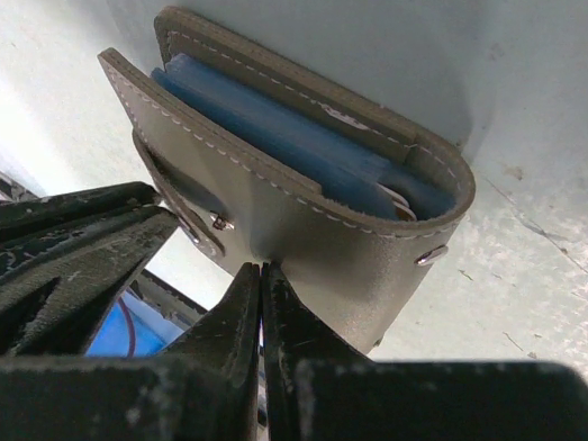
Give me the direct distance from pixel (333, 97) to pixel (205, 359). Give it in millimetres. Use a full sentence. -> A straight line from pixel (333, 97) to pixel (205, 359) would be 49 mm long.
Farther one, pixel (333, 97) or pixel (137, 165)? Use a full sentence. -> Of pixel (333, 97) and pixel (137, 165), the more distant from the viewpoint is pixel (137, 165).
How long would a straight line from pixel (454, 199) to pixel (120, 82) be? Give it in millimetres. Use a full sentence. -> The distance of pixel (454, 199) from pixel (120, 82) is about 70 mm.
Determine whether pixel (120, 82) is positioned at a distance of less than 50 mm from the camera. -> Nope
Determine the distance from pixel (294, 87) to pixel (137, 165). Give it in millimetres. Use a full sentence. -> From pixel (294, 87) to pixel (137, 165) it is 119 mm.
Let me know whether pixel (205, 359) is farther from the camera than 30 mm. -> Yep
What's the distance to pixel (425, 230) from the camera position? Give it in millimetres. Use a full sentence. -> The camera is separated from pixel (425, 230) by 79 mm.
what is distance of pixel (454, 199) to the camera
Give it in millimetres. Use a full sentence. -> The distance from the camera to pixel (454, 199) is 82 mm.
